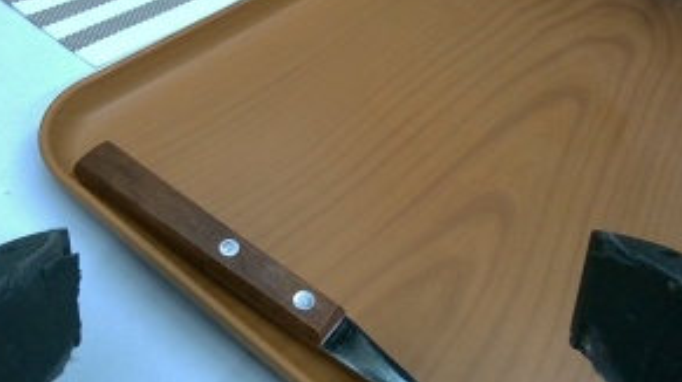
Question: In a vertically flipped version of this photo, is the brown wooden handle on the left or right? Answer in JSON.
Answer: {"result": "left"}

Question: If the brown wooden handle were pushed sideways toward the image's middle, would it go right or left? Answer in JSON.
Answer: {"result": "right"}

